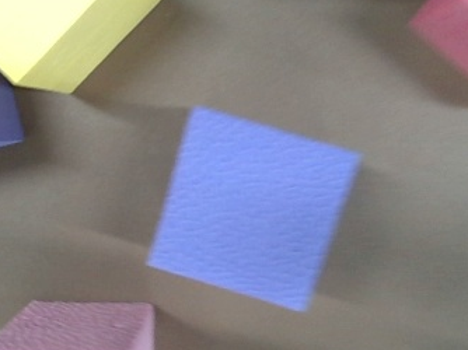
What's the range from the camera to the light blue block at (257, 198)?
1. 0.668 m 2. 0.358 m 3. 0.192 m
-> 3
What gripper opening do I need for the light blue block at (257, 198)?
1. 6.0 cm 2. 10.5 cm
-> 1
